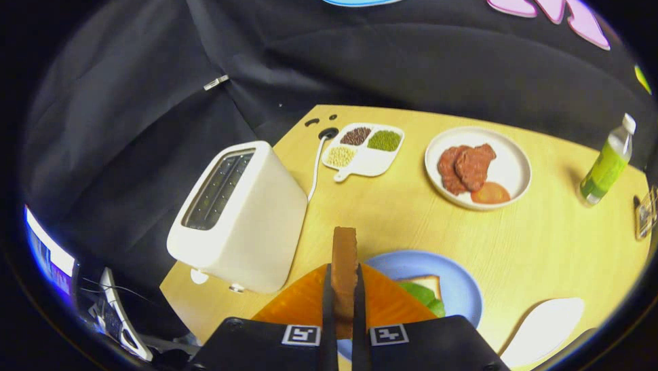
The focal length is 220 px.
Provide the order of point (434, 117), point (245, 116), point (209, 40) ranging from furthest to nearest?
1. point (245, 116)
2. point (209, 40)
3. point (434, 117)

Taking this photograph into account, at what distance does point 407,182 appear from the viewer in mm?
386

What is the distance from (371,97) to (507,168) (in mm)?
443

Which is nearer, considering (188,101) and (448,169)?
(448,169)

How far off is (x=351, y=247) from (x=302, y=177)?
1.163 feet

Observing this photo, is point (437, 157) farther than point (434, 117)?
No

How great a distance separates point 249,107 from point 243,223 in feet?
2.585

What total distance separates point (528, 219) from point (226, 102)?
1043mm

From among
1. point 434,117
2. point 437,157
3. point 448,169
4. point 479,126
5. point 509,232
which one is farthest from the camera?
point 434,117

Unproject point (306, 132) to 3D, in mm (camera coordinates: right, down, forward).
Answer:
(-64, -169, 608)

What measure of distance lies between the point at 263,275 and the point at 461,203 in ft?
1.042

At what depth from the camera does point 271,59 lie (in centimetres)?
64.7

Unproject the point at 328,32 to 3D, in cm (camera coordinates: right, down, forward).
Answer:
(-1.2, -46.8, 46.3)

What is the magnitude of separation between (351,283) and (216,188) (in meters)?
0.244

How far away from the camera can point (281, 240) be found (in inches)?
12.37

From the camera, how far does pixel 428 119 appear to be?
494 mm

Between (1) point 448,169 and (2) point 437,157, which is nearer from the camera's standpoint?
(1) point 448,169

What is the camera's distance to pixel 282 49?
587 mm

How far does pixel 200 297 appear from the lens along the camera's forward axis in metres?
0.335

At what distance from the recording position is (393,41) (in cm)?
40.6

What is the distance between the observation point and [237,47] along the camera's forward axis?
2.106ft

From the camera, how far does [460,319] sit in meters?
0.061

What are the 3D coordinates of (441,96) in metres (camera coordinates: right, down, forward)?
(0.282, -0.260, 0.473)
